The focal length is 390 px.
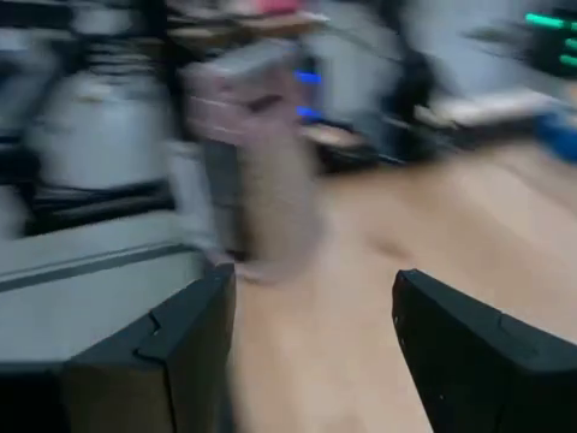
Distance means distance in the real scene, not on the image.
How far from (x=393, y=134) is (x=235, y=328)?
0.435 m

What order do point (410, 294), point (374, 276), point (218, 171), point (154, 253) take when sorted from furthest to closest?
point (154, 253), point (374, 276), point (218, 171), point (410, 294)

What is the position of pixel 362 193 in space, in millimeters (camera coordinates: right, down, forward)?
(115, -37, 614)

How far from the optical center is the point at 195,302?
79 millimetres

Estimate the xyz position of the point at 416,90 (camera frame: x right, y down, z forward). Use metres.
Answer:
(0.207, -0.203, 0.631)

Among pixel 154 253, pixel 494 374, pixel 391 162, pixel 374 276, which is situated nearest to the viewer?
pixel 494 374

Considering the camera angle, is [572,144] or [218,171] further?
[572,144]

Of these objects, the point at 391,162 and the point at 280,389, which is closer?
the point at 280,389

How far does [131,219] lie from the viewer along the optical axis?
0.612m

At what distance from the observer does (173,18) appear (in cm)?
46.0

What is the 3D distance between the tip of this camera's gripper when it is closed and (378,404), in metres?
0.292

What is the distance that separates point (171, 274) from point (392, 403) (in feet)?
1.068

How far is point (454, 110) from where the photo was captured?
802mm

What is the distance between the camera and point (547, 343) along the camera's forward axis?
0.210ft

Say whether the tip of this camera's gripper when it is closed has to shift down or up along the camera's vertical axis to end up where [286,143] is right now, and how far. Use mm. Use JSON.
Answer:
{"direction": "up", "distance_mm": 100}

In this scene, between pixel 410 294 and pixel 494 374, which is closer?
pixel 494 374

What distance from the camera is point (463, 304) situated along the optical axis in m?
0.079

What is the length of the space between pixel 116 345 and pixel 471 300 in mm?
69

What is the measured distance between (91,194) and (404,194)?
49.7cm

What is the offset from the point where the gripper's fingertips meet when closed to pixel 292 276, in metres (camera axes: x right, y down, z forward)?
(-0.003, 0.055, 0.374)

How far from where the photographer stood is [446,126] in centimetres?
72.2

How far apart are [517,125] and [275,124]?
0.525 m

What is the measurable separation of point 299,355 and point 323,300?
76mm

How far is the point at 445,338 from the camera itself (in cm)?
7.8

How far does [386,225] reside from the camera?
21.55 inches

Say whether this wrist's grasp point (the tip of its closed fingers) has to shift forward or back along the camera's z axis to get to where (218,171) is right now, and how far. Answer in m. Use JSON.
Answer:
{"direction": "forward", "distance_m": 0.318}

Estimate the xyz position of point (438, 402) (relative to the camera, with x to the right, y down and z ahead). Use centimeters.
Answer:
(3.1, 3.9, 8.2)
